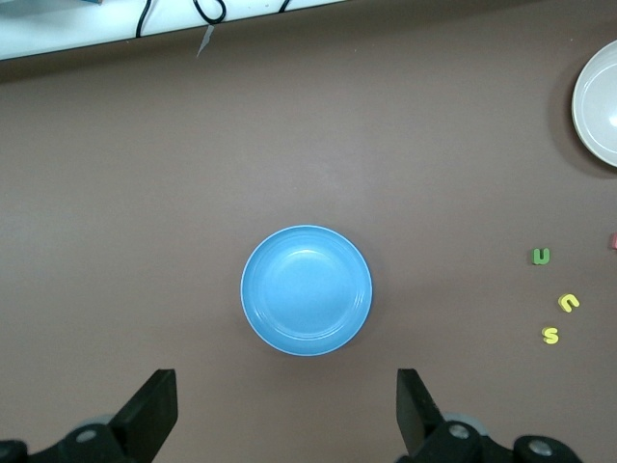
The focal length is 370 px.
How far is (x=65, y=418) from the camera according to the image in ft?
1.967

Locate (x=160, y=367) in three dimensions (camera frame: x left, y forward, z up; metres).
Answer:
(0.242, 0.594, -0.210)

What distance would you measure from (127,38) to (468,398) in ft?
2.545

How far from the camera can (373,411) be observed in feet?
1.913

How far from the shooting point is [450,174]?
57.5cm

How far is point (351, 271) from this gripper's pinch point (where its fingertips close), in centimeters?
41.4

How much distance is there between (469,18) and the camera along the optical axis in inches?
22.43

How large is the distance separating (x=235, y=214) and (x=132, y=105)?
0.786 feet

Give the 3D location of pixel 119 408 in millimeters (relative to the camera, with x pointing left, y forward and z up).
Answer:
(310, 596, -278)

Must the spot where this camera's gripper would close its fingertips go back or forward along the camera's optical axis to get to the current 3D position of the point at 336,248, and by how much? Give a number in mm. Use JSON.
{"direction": "forward", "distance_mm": 409}

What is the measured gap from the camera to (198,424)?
59.3 centimetres

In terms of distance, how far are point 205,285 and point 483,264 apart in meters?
0.434

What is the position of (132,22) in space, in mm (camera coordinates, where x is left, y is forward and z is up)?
(277, 573, 330)

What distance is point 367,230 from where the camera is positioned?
580mm

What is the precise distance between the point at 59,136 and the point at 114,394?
16.72 inches

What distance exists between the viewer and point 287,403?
588mm

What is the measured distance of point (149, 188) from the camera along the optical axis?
1.935 feet

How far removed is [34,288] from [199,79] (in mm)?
429

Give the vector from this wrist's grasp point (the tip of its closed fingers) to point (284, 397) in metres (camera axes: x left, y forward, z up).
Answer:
(0.032, 0.423, -0.193)

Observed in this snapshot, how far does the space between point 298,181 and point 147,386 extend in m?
0.472

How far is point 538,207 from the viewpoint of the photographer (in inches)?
22.48

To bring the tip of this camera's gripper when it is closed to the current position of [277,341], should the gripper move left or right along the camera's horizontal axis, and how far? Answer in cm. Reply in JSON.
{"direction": "left", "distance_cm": 4.2}
